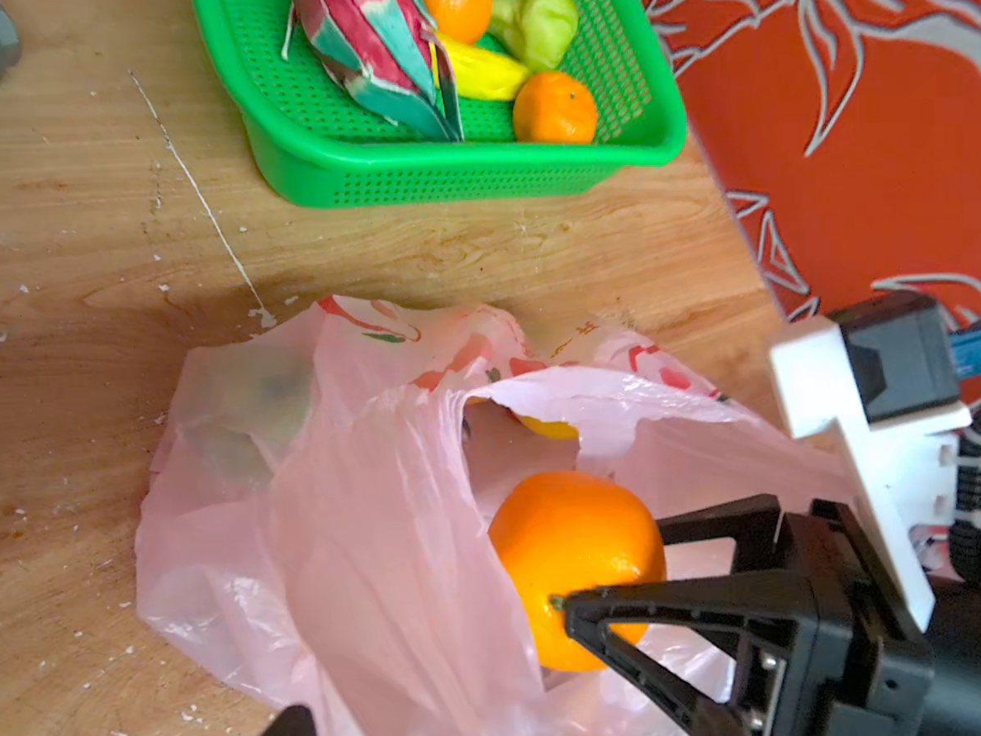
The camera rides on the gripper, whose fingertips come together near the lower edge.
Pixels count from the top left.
**Question:** Looking at the image, how far left or right of the fingertips is the orange at pixel (571, 532)? Round it.
**Answer:** The lateral move that lines the hand up with the orange at pixel (571, 532) is 3 centimetres right.

**Question:** Does the dragon fruit lie on the left-hand or right-hand side of the gripper?
**Answer:** Relative to my fingers, the dragon fruit is on my left.

**Question:** Along the line the hand is pointing, how far ahead of the fingertips does the orange at pixel (571, 532) lie? Round it.
**Answer:** Counting only the direction the gripper points, the orange at pixel (571, 532) is ahead of the jaw tips by 12 centimetres.

